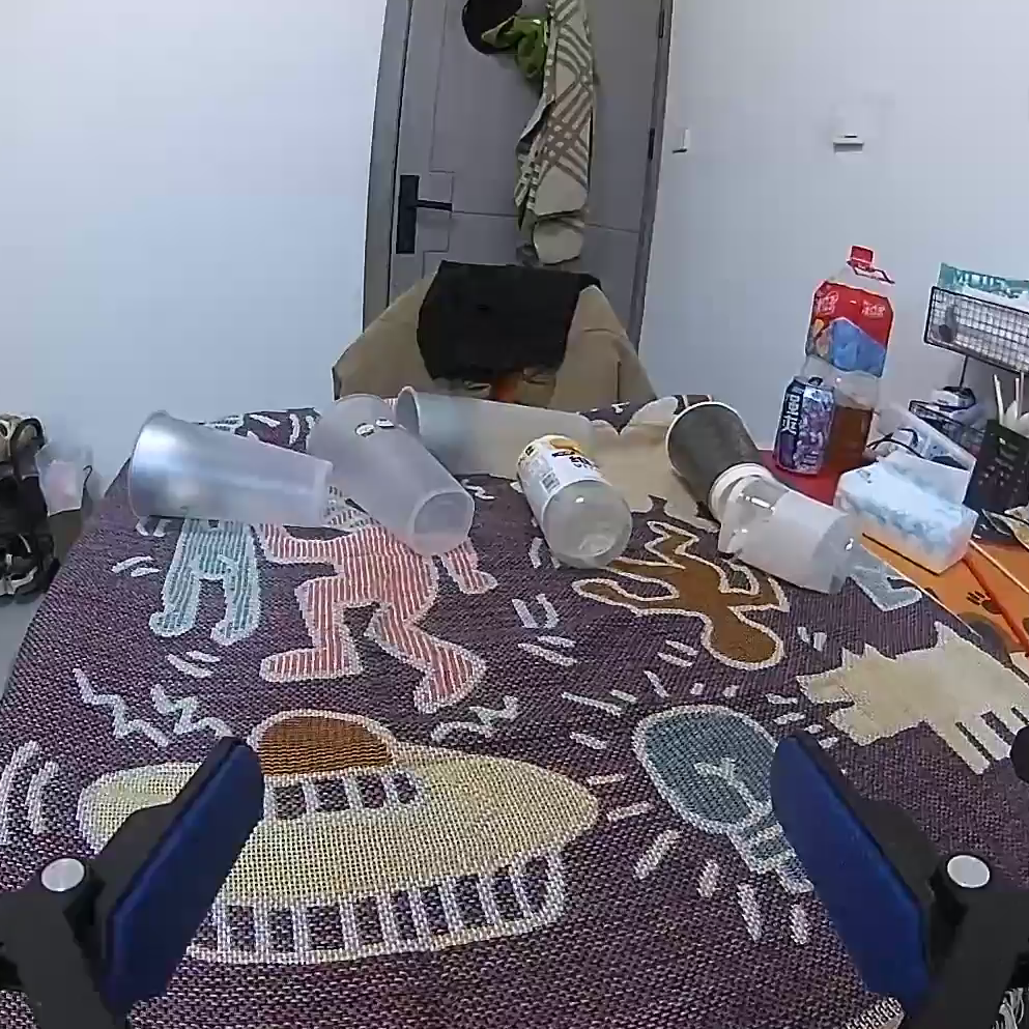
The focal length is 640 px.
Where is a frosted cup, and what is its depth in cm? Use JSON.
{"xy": [378, 460], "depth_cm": 46.7}
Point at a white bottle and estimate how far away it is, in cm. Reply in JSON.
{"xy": [579, 512], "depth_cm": 44.0}
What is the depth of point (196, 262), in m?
1.484
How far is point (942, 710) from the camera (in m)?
0.334
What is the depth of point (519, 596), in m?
0.422
